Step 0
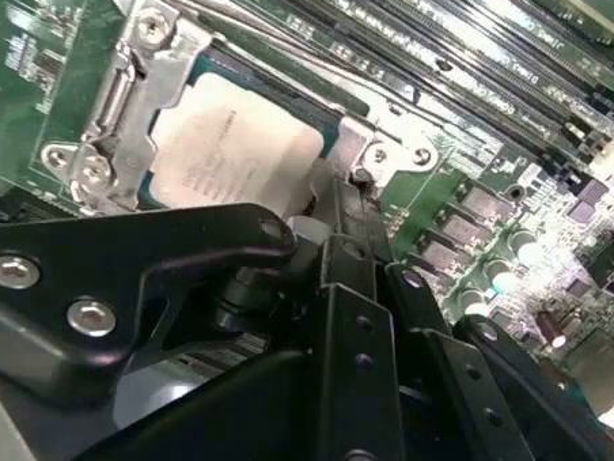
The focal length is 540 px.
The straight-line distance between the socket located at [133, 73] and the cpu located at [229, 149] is 3.3 cm.
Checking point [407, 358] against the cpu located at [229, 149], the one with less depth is point [407, 358].
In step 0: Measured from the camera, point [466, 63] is 14.6 cm away.
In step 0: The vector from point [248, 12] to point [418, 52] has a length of 4.6 cm.
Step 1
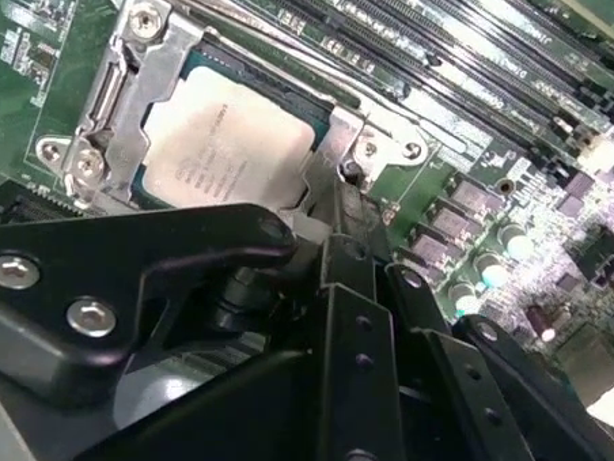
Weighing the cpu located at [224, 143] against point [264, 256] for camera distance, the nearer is point [264, 256].
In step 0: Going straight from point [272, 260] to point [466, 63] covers 8.2 cm.
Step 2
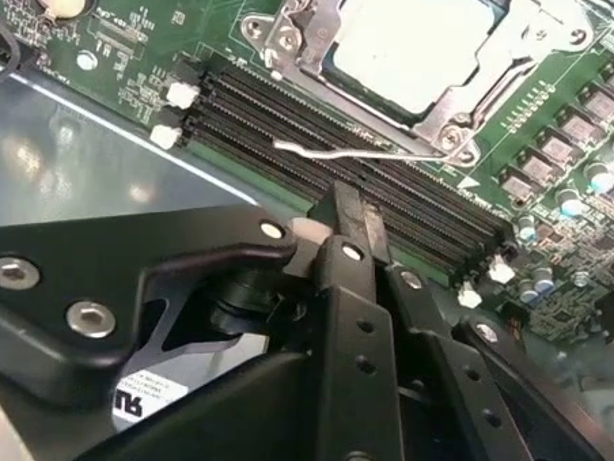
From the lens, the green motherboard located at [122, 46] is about 20.9 cm away.
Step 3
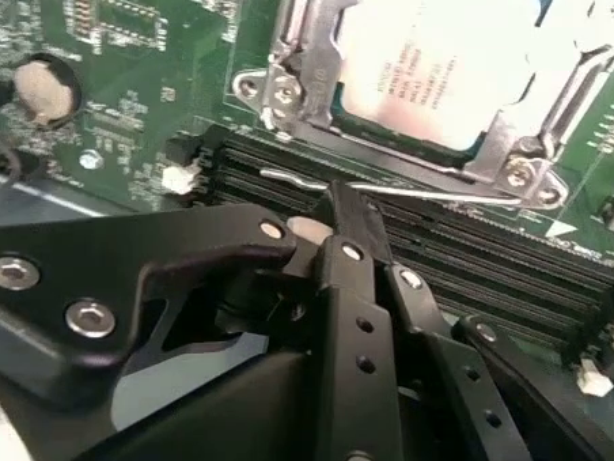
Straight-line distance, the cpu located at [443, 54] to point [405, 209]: 5.3 cm.
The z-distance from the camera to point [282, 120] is 16.4 cm.
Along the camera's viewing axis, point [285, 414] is 7.6 cm out.
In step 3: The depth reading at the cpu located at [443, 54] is 13.6 cm.
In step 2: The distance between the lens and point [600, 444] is 9.3 cm.
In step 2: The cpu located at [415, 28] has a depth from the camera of 17.9 cm.
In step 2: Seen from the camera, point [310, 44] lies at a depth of 18.9 cm.
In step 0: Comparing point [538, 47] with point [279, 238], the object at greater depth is point [538, 47].
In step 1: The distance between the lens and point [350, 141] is 15.3 cm.
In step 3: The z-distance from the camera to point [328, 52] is 14.5 cm.
